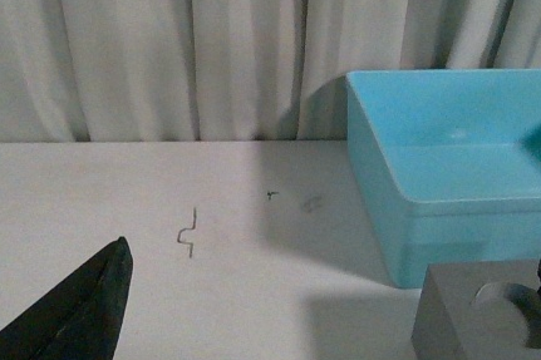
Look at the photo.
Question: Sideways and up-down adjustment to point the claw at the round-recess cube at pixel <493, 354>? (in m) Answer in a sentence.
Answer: The in-plane displacement between the gripper axis and the round-recess cube at pixel <493, 354> amounts to 0.112 meters to the right and 0.175 meters down.

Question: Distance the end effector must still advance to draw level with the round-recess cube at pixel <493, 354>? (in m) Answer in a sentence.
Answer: The round-recess cube at pixel <493, 354> lies ahead of the gripper tips, along the gripper axis, by 0.105 meters.

